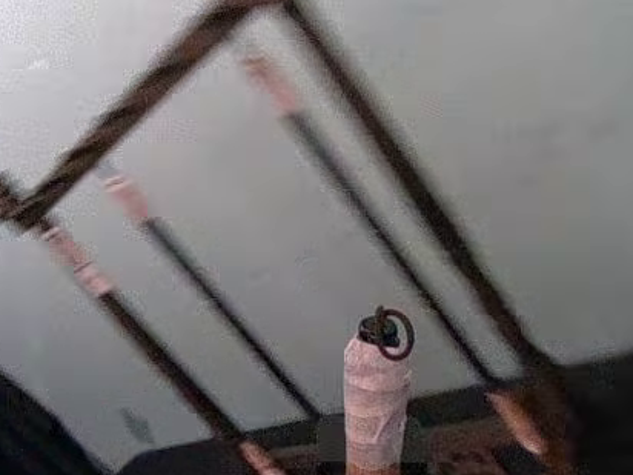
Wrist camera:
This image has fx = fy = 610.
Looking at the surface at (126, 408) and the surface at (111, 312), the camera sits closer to the surface at (111, 312).
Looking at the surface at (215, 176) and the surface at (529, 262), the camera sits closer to the surface at (529, 262).
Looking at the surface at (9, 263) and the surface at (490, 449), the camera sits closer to the surface at (490, 449).
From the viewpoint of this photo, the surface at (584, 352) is 456 millimetres away.
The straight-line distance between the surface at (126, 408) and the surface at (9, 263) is 261 millimetres.
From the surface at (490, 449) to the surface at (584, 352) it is 183 millimetres.
